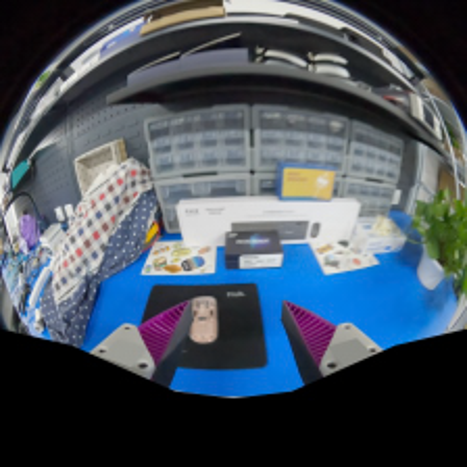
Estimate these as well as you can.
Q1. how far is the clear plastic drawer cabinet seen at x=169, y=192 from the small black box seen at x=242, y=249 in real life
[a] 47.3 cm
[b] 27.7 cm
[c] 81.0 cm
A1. b

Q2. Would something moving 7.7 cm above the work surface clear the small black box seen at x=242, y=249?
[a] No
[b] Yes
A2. b

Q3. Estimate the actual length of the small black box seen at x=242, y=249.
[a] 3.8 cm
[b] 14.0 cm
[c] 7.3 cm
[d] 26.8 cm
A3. b

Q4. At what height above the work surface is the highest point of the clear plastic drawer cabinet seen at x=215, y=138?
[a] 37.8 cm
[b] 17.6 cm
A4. a

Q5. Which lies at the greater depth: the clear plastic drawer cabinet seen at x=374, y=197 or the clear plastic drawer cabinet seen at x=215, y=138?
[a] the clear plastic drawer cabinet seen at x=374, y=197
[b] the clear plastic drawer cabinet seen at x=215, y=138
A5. a

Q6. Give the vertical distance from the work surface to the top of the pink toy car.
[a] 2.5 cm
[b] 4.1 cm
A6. a

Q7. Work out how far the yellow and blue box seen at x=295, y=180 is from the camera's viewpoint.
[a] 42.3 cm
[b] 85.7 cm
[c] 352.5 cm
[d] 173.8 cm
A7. a

